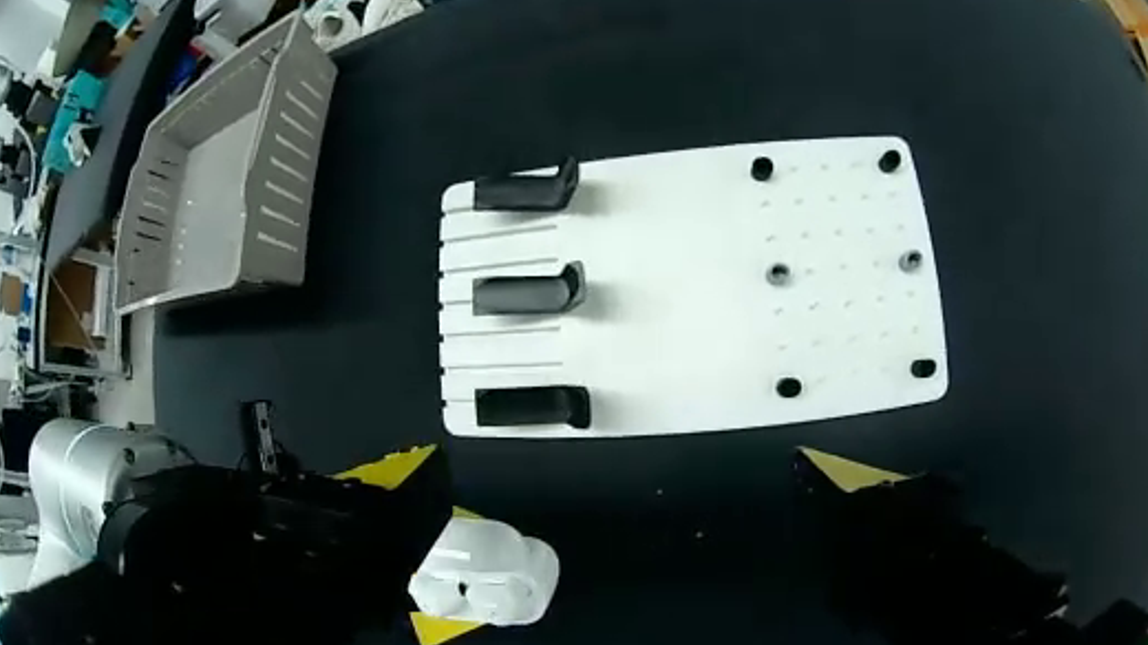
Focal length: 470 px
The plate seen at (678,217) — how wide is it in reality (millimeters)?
The plate seen at (678,217) is roughly 160 mm across.

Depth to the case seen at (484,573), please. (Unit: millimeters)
The estimated depth of the case seen at (484,573) from the camera is 115 mm.

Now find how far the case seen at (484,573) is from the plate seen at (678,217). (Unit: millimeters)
A straight line from the plate seen at (678,217) to the case seen at (484,573) would be 202 mm long.

